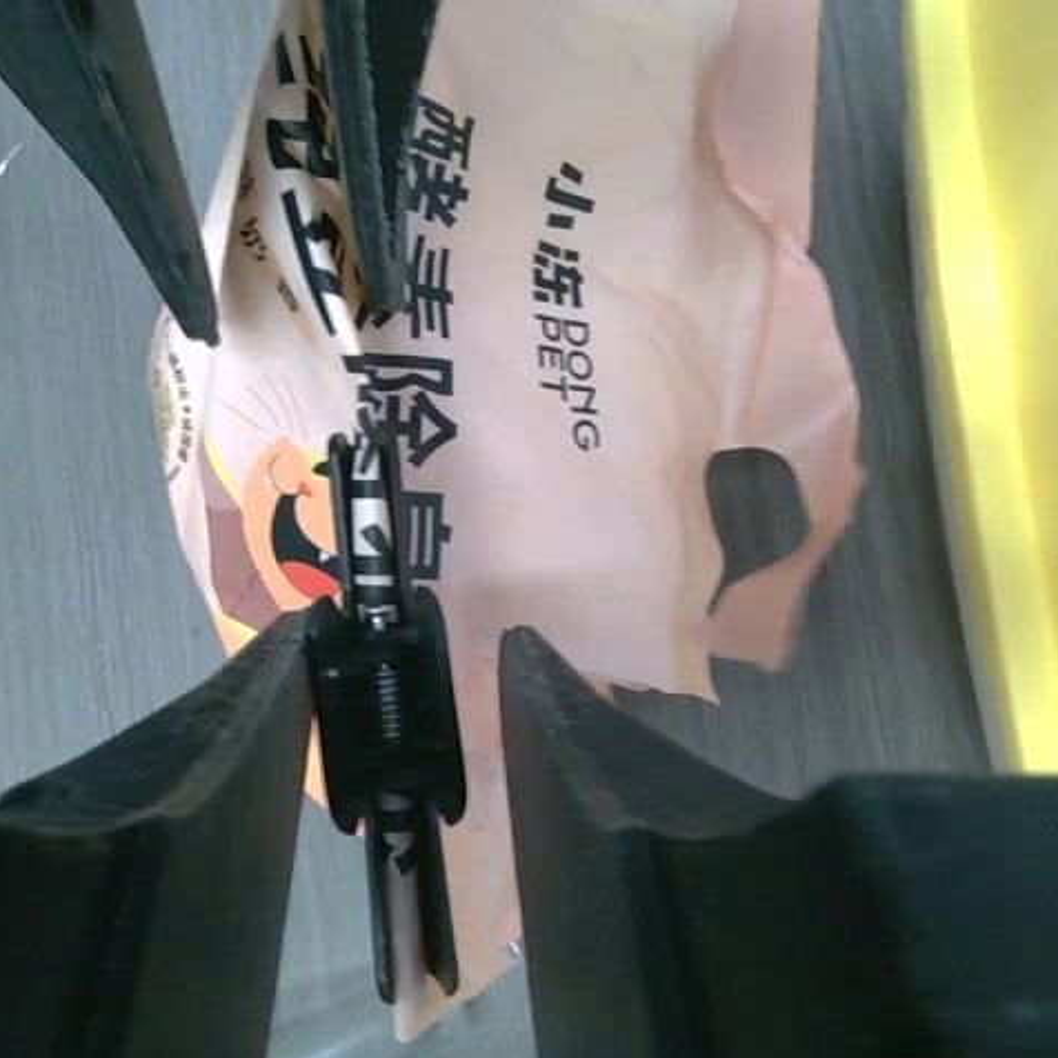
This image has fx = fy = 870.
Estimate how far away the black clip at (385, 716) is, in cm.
13.9
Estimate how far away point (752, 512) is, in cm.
29.7
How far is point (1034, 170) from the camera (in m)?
0.195
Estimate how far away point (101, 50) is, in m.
0.116
